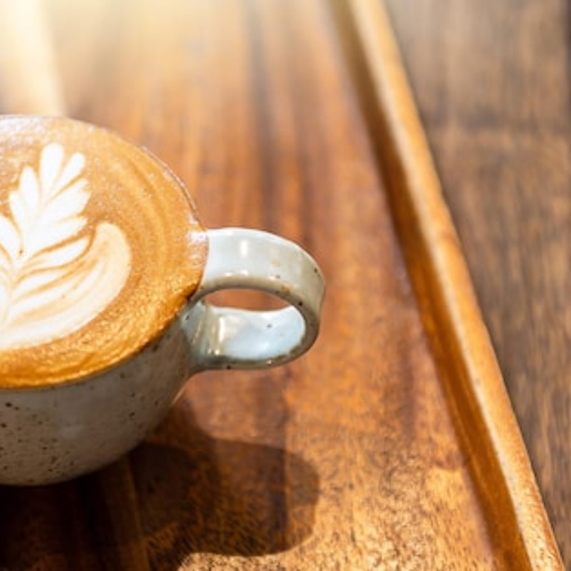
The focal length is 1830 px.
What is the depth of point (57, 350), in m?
0.45
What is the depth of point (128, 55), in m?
0.62
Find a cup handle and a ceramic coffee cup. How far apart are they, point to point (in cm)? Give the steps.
Cup handle: pixel (253, 324), depth ≈ 49.6 cm
Ceramic coffee cup: pixel (50, 295), depth ≈ 46.5 cm
Offset across the image ≈ 5.3 cm
Depth offset = 49.6 - 46.5 = 3.1 cm
Total distance = √(offset across the image² + depth offset²) = √(5.3² + 3.1²) = 6.1 cm
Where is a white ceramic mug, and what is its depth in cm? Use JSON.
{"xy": [106, 393], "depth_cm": 45.7}
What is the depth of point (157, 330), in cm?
45.6
